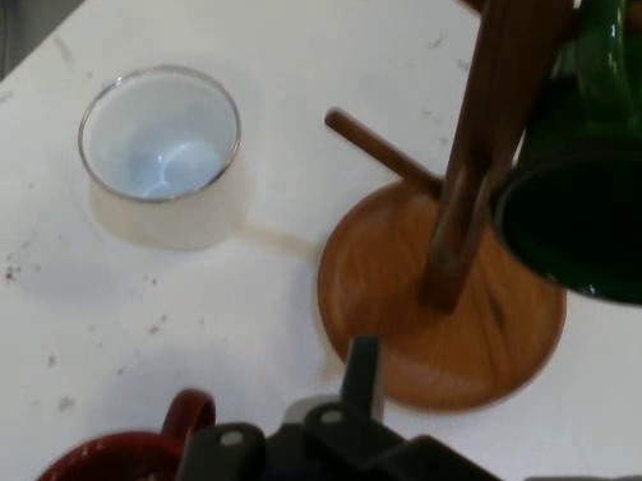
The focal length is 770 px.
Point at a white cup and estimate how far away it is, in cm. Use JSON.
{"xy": [160, 133], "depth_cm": 49.1}
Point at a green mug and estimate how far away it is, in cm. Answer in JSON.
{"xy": [640, 199], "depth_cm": 26.9}
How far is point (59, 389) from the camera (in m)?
0.45
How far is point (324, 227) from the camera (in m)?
0.50
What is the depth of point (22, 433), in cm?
43.7
